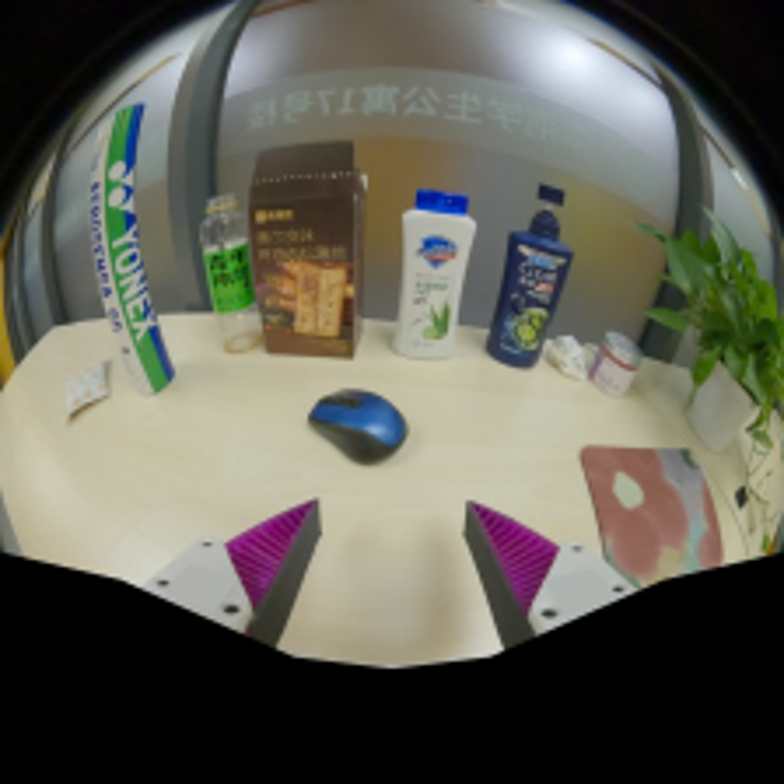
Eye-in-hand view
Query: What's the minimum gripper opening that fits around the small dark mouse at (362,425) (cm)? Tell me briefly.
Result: The estimated width of the small dark mouse at (362,425) is 5.0 centimeters.
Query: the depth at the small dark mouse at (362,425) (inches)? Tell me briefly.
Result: The depth of the small dark mouse at (362,425) is 9.7 inches.
